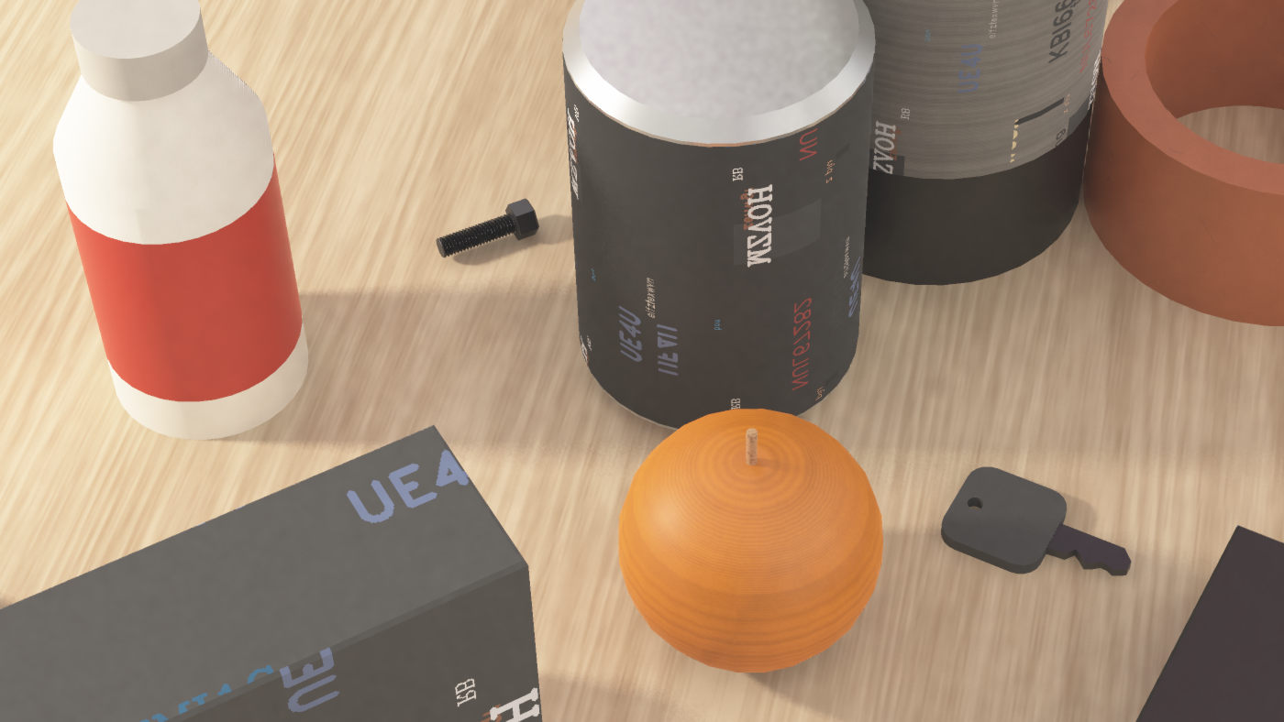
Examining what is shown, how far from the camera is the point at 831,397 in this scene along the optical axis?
67.3 cm

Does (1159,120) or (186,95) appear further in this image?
(1159,120)

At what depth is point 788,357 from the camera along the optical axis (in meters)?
0.643

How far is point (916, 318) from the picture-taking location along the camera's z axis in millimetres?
691

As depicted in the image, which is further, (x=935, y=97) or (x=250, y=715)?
(x=935, y=97)

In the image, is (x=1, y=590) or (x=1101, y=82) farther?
(x=1101, y=82)

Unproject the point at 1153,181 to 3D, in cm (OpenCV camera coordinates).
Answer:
(13.4, -4.7, 67.2)

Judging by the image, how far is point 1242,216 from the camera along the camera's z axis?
0.660 m

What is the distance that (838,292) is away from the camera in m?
0.641

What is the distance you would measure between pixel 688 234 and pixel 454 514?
18.7cm

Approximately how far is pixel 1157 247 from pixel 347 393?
0.717 feet

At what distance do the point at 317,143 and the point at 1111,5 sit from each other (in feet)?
0.792

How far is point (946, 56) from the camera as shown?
63.8cm

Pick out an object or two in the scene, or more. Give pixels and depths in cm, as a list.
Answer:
- key [1021, 526]: 63.8 cm
- can [718, 199]: 59.7 cm

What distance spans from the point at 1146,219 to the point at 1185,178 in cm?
2.3

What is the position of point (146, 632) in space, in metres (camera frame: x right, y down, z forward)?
(-0.080, 0.044, 0.418)

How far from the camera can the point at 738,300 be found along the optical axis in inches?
24.49

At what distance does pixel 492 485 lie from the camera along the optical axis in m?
0.655
